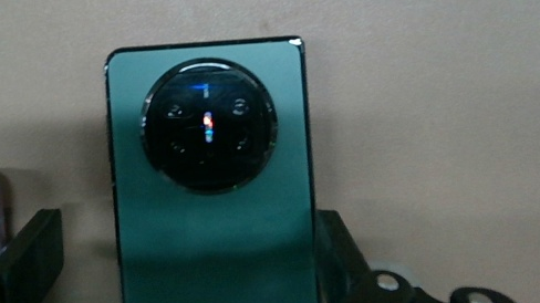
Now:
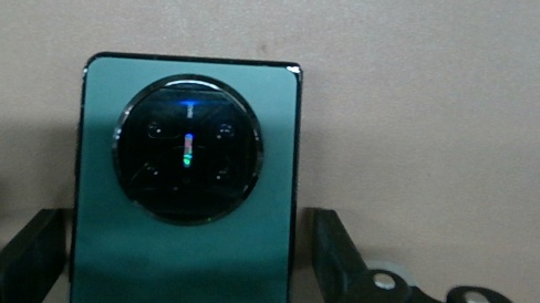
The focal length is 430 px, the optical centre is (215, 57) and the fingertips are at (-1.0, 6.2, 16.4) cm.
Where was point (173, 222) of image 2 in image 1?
[203, 193]
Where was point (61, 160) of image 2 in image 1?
[95, 152]
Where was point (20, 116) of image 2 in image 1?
[53, 116]
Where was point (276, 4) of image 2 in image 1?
out of view
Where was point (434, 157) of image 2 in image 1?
[435, 106]
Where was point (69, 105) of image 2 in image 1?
[95, 100]
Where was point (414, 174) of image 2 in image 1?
[418, 124]
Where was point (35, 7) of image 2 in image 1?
[52, 15]
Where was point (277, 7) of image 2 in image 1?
out of view
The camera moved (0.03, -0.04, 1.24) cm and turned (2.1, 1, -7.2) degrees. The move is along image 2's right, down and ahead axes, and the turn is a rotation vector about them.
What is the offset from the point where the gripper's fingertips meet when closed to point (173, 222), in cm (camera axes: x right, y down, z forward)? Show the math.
In image 1: (203, 193)
Lens distortion: small, but the shift is too small to rely on once the turn is undone
Depth ~ 13.2 cm
Right of the camera = (x - centre x) * depth / focal length = (173 - 215) * 13.2 / 430 = -1.3 cm
Down from the camera = (y - centre y) * depth / focal length = (222 - 57) * 13.2 / 430 = 5.1 cm
From the fingertips = (right, down, depth) - fingertips = (-1.3, 5.1, 13.2) - (-1.0, 6.2, 16.4) = (-0.3, -1.1, -3.2) cm
Would closing now pinch that exact spot? maybe
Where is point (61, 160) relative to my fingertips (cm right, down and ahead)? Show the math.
In image 1: (95, 152)
Lens distortion: small
Without the rotation = (95, 152) rotated by (-2.1, -1, 7.2) degrees = (74, 153)
Shift in x = 74 - 61 = 13 px
Pixels from centre = 74 - 215 = -141 px
Depth = (focal length * move right - pixels from centre * move ahead) / shift = (430 * 0.03 - (-141) * 1.24) / 13 = (12.9 - (-174.84)) / 13 = 187.74 / 13 = 14.4 cm
Right of the camera = (x - centre x) * depth / focal length = (61 - 215) * 14.4 / 430 = -5.2 cm
Down from the camera = (y - centre y) * depth / focal length = (160 - 57) * 14.4 / 430 = 3.4 cm
From the fingertips = (right, down, depth) - fingertips = (-5.2, 3.4, 14.4) - (-1.0, 6.2, 16.4) = (-4.2, -2.8, -2.0) cm
Would closing now pinch that exact spot? no
